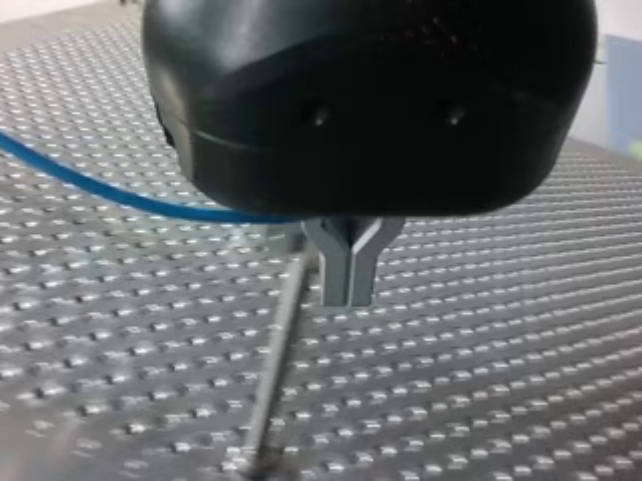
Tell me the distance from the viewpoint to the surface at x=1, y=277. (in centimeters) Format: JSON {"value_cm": 29.9}
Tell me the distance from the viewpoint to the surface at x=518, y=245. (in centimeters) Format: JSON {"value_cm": 48.1}
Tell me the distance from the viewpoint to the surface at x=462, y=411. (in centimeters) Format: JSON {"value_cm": 30.1}
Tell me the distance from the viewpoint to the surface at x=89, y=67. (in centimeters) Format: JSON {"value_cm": 57.4}
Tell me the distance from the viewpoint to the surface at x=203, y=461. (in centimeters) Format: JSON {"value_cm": 23.9}
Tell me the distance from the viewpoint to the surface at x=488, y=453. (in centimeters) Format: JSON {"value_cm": 28.2}
